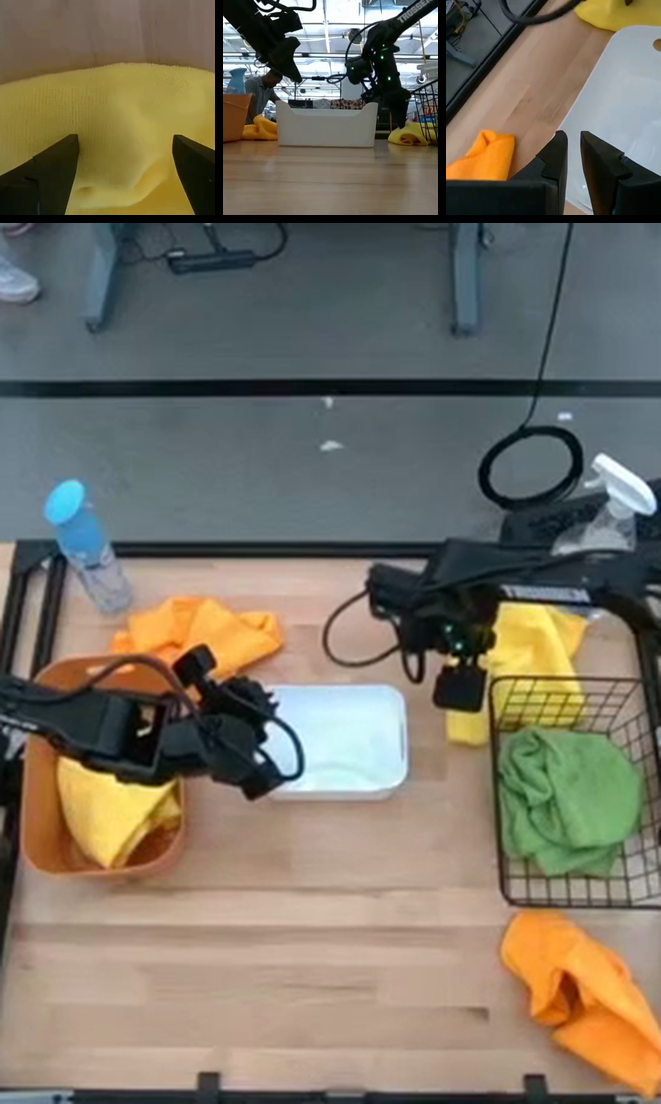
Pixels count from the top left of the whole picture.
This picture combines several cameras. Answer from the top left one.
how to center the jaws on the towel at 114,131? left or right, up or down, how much Left by 0.3 in, then up by 0.1 in.
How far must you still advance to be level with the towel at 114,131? ~0.3 in.
